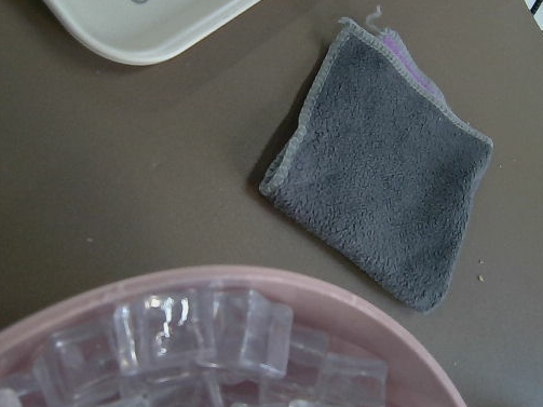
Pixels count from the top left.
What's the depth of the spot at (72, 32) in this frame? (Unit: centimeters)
20.5 cm

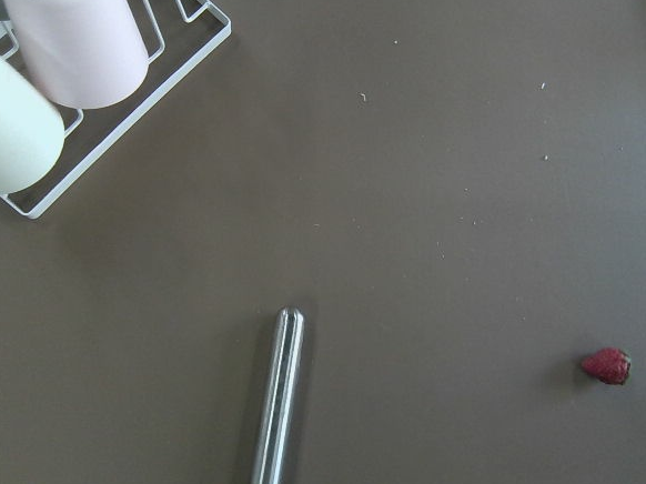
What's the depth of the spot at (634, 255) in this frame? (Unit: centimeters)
46.8 cm

